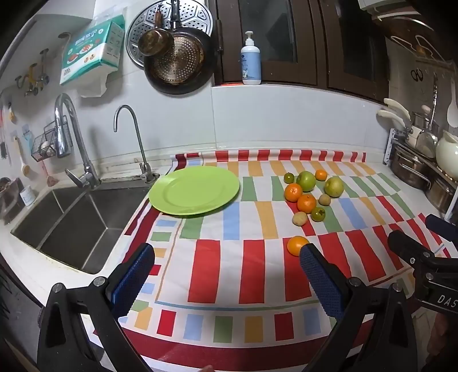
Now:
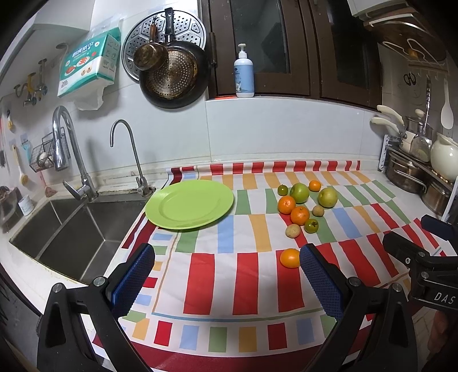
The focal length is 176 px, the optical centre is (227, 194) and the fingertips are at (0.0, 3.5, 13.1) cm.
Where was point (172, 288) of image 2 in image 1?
[176, 275]
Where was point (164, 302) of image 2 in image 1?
[168, 291]
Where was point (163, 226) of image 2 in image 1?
[167, 211]
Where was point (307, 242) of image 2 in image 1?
[314, 231]
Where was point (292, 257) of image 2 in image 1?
[299, 244]
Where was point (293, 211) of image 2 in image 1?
[300, 198]
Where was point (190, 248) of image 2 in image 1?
[194, 234]
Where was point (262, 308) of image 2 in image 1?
[269, 297]
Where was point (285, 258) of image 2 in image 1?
[292, 246]
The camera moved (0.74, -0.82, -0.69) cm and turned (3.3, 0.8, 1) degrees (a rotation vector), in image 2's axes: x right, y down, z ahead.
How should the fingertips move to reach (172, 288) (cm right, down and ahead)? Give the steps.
Same point in image 1: (176, 275)
Lens distortion: too large to triangulate
Estimated depth ≈ 23.8 cm
Right of the camera ≈ -8.5 cm
Down from the camera ≈ 14.6 cm
From the fingertips = (right, down, depth) − fingertips = (-8.5, 14.6, 23.8) − (0.0, 3.5, 13.1) = (-8.5, 11.1, 10.7) cm
Between the fingers? no
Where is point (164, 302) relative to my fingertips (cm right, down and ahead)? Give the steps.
Same point in image 1: (168, 291)
Lens distortion: too large to triangulate
Estimated depth ≈ 21.5 cm
Right of the camera ≈ -9.3 cm
Down from the camera ≈ 16.2 cm
From the fingertips = (right, down, depth) − fingertips = (-9.3, 16.2, 21.5) − (0.0, 3.5, 13.1) = (-9.3, 12.7, 8.4) cm
Between the fingers? no
